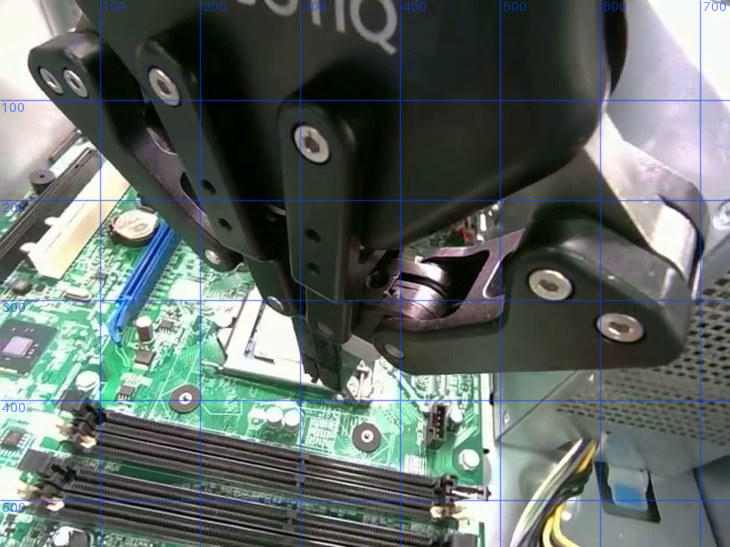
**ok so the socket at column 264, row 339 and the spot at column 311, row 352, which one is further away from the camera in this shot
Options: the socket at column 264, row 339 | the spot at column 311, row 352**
the socket at column 264, row 339

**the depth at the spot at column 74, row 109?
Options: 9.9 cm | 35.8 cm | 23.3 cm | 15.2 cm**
9.9 cm

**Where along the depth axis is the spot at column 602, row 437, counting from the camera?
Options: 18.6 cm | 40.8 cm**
18.6 cm

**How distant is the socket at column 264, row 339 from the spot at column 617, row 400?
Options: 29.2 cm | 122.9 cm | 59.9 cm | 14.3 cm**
14.3 cm

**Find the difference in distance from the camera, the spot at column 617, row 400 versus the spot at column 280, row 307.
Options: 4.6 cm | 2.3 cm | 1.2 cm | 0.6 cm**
2.3 cm

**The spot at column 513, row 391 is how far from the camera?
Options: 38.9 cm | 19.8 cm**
19.8 cm

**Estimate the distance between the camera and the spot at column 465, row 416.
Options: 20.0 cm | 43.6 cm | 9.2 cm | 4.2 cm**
20.0 cm

